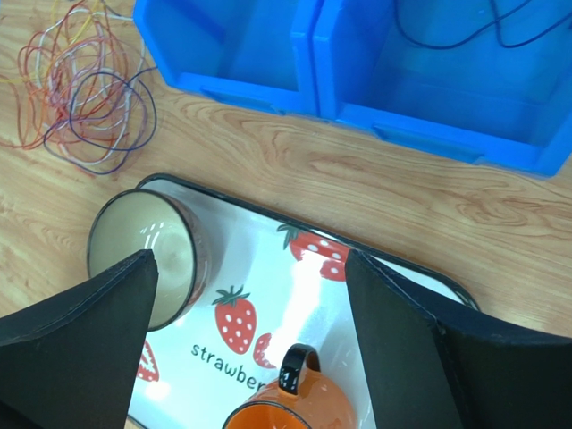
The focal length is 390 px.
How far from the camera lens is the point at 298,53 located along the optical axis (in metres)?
0.25

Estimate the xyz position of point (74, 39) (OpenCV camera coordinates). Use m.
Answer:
(-0.274, -0.227, 0.473)

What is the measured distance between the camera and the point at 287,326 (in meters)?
0.35

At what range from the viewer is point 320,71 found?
10.05 inches

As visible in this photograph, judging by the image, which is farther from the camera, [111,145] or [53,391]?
[111,145]

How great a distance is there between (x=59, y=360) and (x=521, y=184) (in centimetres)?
31.3

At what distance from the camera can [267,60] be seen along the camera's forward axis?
36.7 cm

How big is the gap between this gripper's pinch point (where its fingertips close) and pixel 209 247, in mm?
219

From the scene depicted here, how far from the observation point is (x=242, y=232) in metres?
0.37

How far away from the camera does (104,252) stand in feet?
1.21

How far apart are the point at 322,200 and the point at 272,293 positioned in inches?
3.86

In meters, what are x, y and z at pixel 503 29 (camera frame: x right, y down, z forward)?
(0.161, -0.138, 0.298)

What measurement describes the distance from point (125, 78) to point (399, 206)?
1.119 feet

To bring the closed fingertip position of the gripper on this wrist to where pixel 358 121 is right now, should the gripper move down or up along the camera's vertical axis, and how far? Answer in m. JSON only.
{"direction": "up", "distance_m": 0.084}

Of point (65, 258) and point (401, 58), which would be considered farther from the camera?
point (65, 258)

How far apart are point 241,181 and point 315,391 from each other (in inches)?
7.81

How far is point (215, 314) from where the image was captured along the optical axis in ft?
1.25

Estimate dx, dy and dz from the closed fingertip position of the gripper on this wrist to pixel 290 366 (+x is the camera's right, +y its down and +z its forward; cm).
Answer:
(1.7, 9.2, 12.6)

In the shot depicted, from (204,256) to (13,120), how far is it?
1.335 feet

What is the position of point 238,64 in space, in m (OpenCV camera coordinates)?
(-0.048, -0.149, 0.378)

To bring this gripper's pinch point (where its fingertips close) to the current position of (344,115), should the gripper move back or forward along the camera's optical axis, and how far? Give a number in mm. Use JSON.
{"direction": "forward", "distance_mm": 136}

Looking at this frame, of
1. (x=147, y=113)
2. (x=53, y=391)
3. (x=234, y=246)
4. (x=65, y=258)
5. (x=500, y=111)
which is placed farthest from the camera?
(x=65, y=258)

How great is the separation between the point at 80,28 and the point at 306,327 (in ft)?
1.50

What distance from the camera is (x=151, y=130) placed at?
0.42m

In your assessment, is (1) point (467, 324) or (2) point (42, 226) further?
(2) point (42, 226)

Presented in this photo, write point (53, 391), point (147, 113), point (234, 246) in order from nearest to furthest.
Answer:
point (53, 391) → point (234, 246) → point (147, 113)

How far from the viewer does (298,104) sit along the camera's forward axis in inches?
11.76
